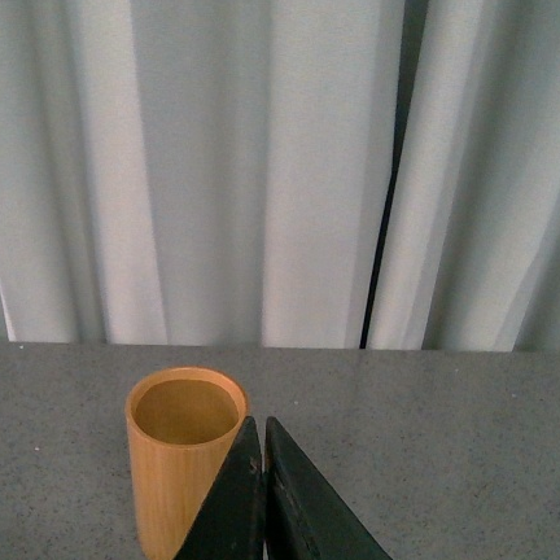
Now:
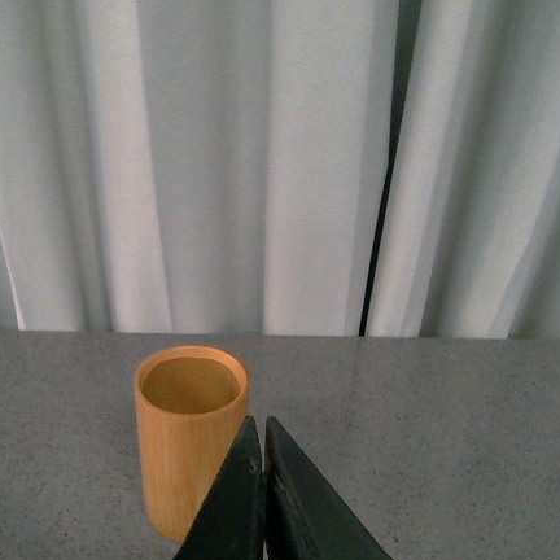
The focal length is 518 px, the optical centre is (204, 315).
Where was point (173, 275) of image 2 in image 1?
[168, 286]
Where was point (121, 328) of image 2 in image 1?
[114, 340]
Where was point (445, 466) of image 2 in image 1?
[451, 489]
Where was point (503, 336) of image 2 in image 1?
[508, 349]
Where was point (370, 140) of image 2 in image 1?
[373, 148]
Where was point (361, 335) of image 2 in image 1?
[362, 348]
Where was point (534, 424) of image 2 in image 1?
[543, 444]
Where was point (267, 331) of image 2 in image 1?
[266, 343]
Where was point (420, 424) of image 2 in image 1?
[425, 444]
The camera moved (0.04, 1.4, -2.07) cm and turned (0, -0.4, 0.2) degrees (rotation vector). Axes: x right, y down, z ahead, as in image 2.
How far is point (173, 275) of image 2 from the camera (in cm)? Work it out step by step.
In image 1: (168, 286)
Lens distortion: small
Without the rotation = (168, 286) rotated by (0, 0.4, -0.2) degrees = (172, 286)
Shift in y = 286 - 275 = 11 px
Pixels from centre = 286 - 315 = -29 px
Depth = (focal length · move down - pixels from centre · move ahead) / shift = (518 · 1.4 - (-29) · (-2.07)) / 11 = (725.2 - 60.03) / 11 = 665.17 / 11 = 60.5 cm
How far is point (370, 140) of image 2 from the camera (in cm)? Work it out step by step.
In image 1: (373, 148)
Lens distortion: small
Without the rotation = (373, 148) rotated by (0, 0.4, -0.2) degrees = (376, 147)
Shift in y = 147 - 140 = 7 px, too small to triangulate
Estimated depth ≈ 51.7 cm
